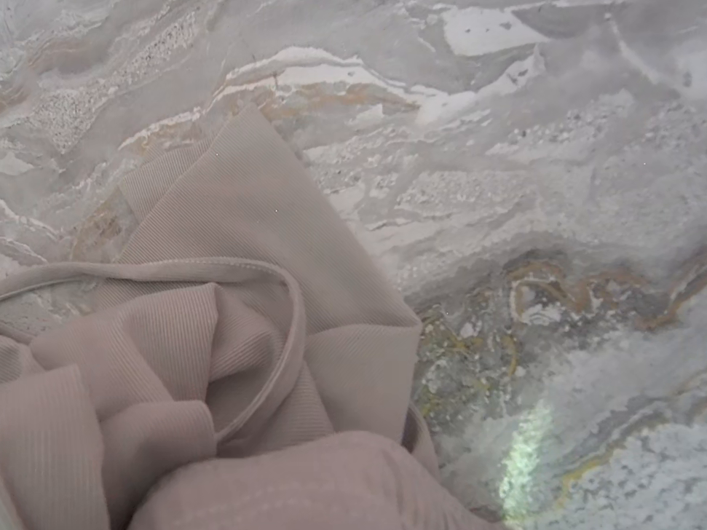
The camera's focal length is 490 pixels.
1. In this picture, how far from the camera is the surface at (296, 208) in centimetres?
around 20.1 centimeters
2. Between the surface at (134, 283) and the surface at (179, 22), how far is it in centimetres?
around 12.1 centimeters
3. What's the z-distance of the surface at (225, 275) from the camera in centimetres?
around 18.6 centimeters
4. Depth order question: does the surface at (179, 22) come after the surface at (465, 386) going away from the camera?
yes
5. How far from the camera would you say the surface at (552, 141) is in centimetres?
around 20.7 centimeters
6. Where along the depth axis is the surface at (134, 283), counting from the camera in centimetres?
around 19.7 centimeters
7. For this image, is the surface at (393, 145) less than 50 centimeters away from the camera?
yes
